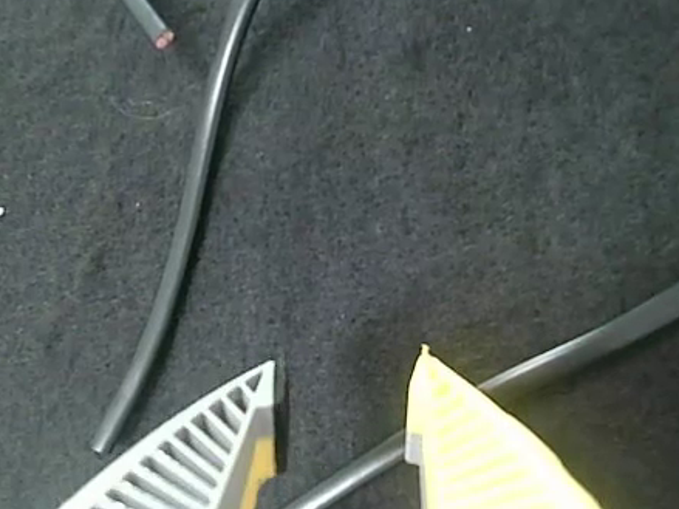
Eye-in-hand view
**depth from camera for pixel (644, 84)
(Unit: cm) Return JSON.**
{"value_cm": 12.5}

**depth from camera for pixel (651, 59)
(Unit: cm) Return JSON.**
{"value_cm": 12.5}

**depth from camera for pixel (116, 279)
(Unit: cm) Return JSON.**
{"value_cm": 15.3}

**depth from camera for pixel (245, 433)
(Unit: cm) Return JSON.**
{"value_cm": 10.9}

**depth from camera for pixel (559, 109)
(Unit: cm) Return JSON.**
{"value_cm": 12.9}

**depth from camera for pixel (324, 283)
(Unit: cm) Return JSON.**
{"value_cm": 13.9}

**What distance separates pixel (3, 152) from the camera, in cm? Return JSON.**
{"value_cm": 16.3}

